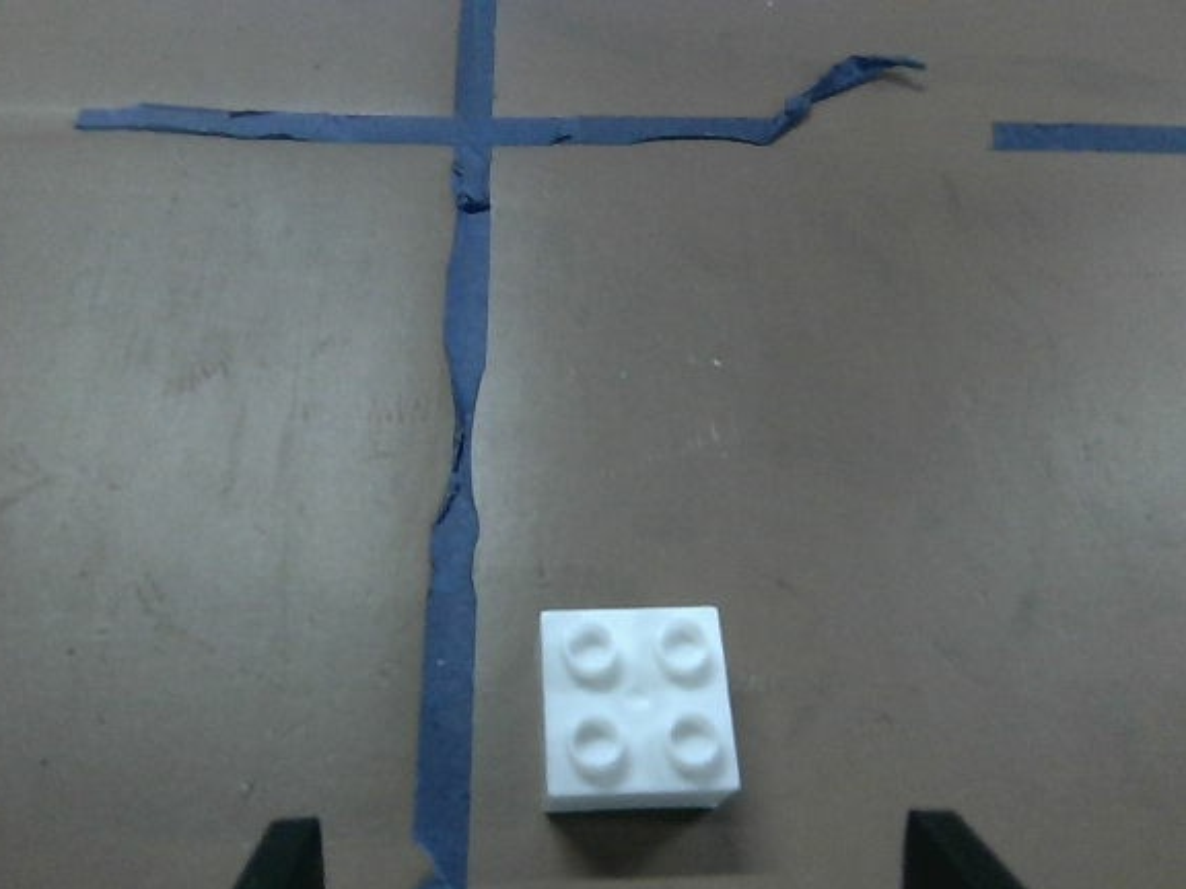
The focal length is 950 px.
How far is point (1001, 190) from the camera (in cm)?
24.1
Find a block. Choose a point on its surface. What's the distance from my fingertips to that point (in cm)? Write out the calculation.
Where the fingertips would meet: at (610, 845), depth ≈ 16.0 cm
Block: at (637, 694), depth ≈ 16.0 cm
Forward = object depth - fingertip depth = 16.0 - 16.0 = 0.0 cm
Right of the fingertips ≈ 0.5 cm
Down from the fingertips ≈ -2.5 cm
Total distance = √(forward² + right² + down²) = √(0.0² + 0.5² + (-2.5)²) = 2.5 cm
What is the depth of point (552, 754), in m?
0.155
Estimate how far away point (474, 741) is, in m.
0.178
